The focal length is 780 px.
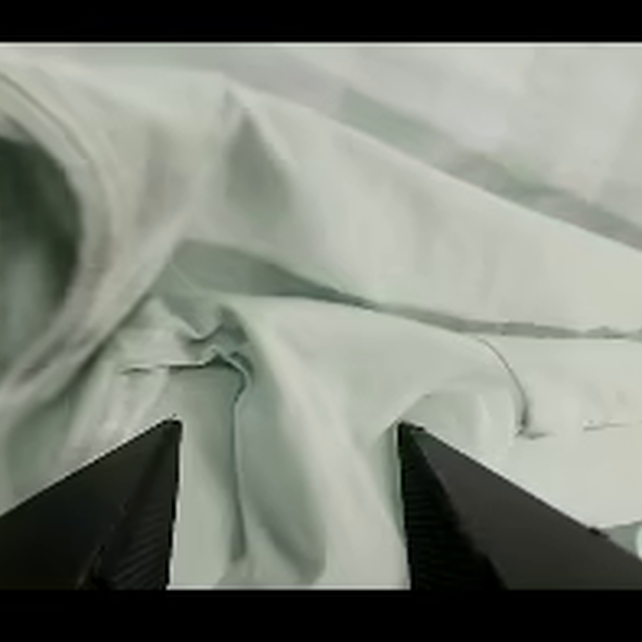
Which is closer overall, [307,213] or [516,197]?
[307,213]

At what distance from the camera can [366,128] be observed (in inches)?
9.29

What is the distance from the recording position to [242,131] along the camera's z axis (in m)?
0.21

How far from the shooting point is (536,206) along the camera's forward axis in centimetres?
30.9

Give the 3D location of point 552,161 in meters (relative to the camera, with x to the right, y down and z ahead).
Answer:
(0.088, -0.061, 0.302)

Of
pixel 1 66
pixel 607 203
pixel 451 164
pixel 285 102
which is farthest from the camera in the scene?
pixel 607 203

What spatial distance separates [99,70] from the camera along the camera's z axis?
0.18 metres

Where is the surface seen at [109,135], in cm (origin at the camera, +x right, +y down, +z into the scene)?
(-4.9, -4.3, 18.0)

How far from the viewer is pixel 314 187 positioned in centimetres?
22.7

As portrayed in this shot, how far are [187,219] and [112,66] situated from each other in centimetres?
4.5

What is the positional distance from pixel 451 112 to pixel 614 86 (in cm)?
9.1

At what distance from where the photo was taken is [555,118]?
0.29 metres

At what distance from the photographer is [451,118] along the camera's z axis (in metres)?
0.26

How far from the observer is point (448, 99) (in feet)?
0.82

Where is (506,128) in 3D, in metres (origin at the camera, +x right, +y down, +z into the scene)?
(0.065, -0.067, 0.276)

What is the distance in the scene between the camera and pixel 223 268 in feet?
0.74

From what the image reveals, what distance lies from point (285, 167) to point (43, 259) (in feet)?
0.23

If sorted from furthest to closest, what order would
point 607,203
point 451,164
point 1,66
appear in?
point 607,203
point 451,164
point 1,66

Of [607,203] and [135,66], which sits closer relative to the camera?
[135,66]

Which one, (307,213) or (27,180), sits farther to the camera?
(307,213)

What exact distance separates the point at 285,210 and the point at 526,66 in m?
0.11

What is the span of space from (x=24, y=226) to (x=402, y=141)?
0.400 ft

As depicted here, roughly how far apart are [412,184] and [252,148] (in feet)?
0.22
